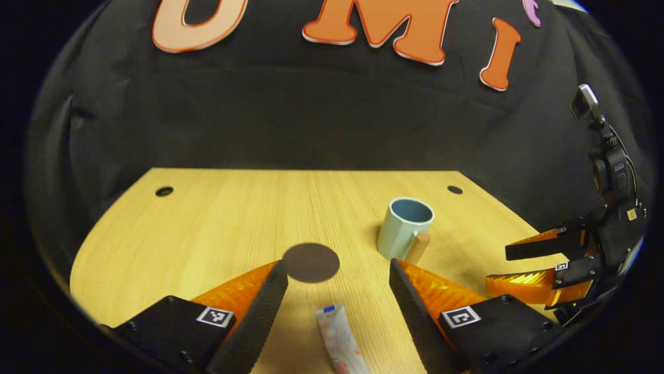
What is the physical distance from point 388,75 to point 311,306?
19.77 inches

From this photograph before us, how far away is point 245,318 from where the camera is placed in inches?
2.82

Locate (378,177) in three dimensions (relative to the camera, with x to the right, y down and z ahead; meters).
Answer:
(0.132, -0.031, 0.583)

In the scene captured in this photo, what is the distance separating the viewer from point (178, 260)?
0.25m

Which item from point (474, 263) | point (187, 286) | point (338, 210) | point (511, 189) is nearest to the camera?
point (187, 286)

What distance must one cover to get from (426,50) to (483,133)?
0.41 m

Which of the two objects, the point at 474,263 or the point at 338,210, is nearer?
the point at 474,263

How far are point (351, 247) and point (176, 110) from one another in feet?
1.66

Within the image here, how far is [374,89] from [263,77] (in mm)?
243

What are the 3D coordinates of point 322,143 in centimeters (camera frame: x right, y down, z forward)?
(-2.5, -12.2, 51.1)

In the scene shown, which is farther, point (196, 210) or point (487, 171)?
point (487, 171)

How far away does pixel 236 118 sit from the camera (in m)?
0.42

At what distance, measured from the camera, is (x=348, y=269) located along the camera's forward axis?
0.965 ft

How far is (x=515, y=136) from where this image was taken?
1.726 feet

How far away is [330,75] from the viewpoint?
0.38 meters

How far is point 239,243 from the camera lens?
31.0cm

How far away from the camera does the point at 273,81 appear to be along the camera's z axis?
1.214 feet

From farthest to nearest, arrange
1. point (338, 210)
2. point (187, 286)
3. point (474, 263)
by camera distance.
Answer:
point (338, 210) → point (474, 263) → point (187, 286)

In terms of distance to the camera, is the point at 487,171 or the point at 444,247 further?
the point at 487,171

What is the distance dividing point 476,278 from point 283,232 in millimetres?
349

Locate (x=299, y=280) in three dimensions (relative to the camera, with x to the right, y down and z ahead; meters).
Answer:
(-0.045, 0.147, 0.266)

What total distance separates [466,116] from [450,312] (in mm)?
638

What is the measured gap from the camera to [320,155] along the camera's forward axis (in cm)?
54.1
